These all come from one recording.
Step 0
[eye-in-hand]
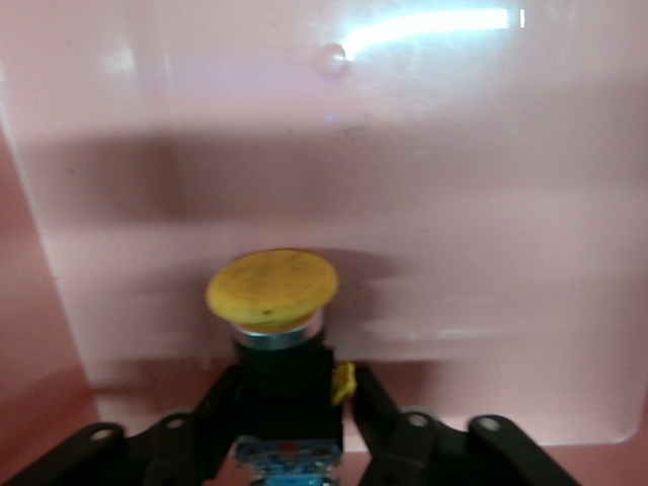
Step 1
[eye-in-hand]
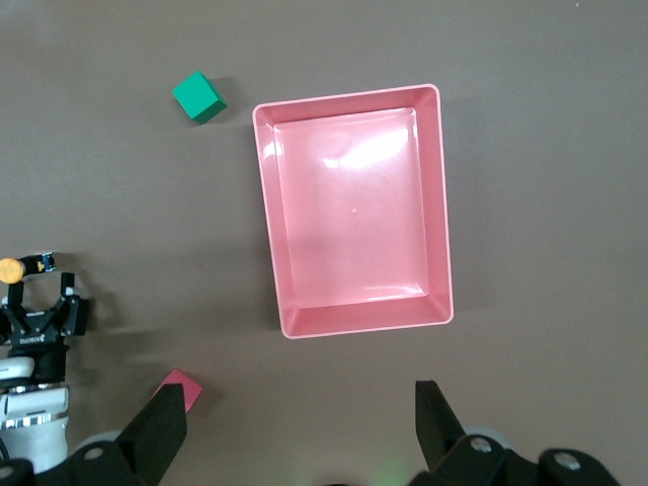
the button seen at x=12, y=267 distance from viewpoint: 57.2 cm
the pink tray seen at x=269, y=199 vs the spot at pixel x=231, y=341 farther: the spot at pixel x=231, y=341
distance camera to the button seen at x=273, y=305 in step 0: 10.7 cm
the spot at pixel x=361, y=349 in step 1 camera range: 66.1 cm
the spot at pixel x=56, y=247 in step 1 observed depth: 64.5 cm
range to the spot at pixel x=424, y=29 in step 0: 11.4 cm
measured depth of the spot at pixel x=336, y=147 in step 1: 60.7 cm
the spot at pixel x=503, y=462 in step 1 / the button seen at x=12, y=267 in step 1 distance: 69.5 cm
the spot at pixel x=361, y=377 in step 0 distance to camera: 14.7 cm
